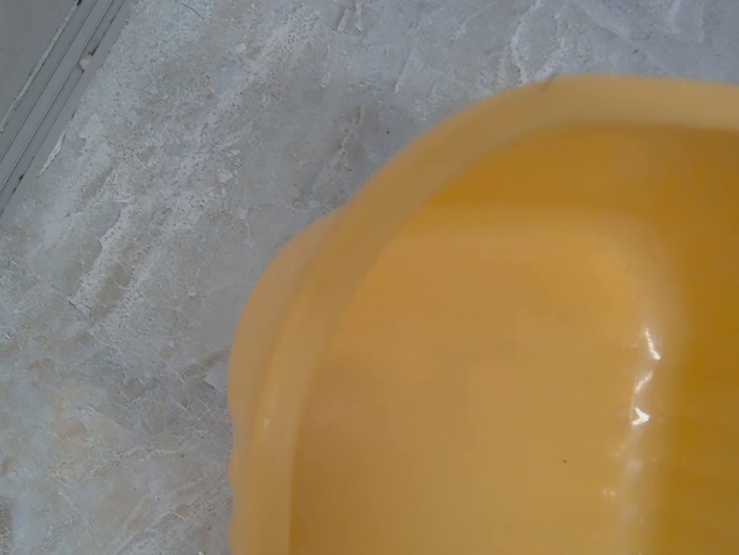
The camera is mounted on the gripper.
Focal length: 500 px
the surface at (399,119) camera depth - 30.9 centimetres
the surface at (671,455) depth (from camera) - 18.2 centimetres
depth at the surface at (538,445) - 17.2 centimetres
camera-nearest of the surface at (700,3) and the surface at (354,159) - the surface at (354,159)
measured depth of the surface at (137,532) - 19.6 centimetres
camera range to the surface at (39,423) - 20.9 centimetres
